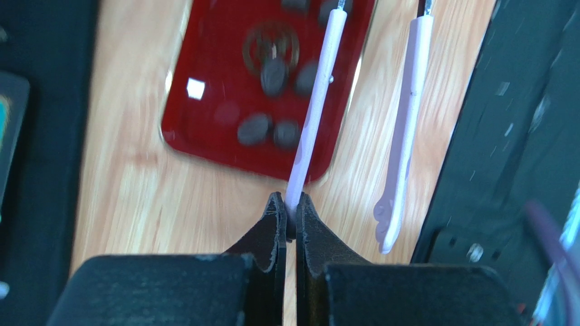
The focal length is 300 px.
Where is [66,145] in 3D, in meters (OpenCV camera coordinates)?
(-0.227, -0.020, 0.291)

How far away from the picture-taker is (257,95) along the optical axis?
0.284m

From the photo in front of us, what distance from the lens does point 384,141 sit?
0.915ft

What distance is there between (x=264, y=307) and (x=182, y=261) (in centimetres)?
2.3

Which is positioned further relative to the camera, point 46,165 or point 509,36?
point 46,165

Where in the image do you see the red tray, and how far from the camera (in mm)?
[210, 48], 286 mm

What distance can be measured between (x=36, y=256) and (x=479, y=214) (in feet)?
1.438

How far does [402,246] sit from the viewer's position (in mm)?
280

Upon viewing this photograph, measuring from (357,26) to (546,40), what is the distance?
6.60 inches

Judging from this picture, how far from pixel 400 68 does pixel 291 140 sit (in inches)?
4.84

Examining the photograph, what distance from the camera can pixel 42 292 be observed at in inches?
11.81

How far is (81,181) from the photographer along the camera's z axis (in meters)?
0.304

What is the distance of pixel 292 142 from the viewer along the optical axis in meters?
0.268

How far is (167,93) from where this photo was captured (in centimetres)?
29.3

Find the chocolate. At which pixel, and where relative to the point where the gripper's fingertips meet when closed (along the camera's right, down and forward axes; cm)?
[254, 129], offset (-3.6, -5.2, 12.1)

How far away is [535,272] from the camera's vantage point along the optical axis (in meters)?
0.267

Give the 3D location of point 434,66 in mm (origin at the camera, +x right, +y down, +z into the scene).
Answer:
(131, -92, 272)

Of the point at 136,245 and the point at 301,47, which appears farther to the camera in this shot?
the point at 136,245

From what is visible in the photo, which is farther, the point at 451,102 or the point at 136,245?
the point at 136,245
